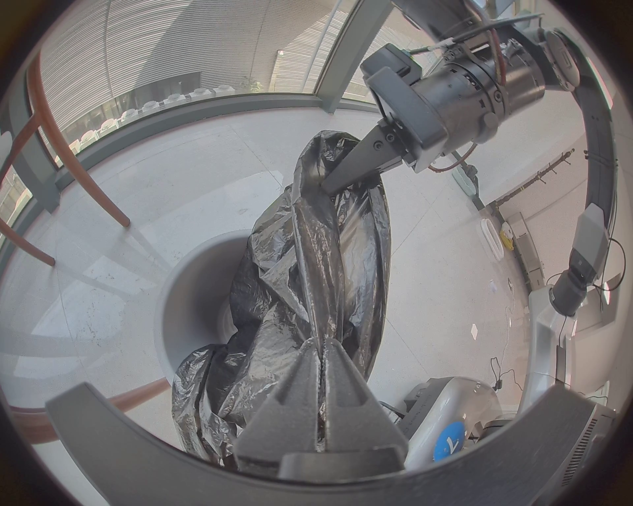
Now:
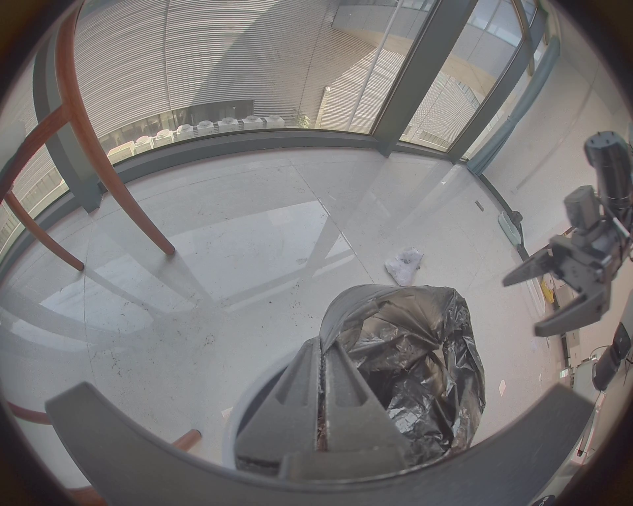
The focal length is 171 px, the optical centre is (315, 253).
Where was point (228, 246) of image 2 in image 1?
[176, 208]
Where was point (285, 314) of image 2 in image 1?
hidden
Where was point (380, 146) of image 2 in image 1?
[324, 104]
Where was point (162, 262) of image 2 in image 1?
[121, 234]
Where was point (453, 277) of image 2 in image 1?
[397, 218]
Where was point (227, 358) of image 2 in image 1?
hidden
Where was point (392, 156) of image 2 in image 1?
[336, 114]
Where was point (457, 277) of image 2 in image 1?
[401, 219]
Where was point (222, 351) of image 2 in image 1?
hidden
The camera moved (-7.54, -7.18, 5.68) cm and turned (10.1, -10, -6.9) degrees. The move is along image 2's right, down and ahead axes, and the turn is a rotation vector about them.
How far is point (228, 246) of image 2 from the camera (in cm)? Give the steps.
Same point in image 1: (176, 208)
Lens distortion: too large to triangulate
Depth by eye: about 41.3 cm
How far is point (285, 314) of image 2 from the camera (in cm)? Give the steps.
Same point in image 1: hidden, so can't triangulate
Depth by eye: about 37.7 cm
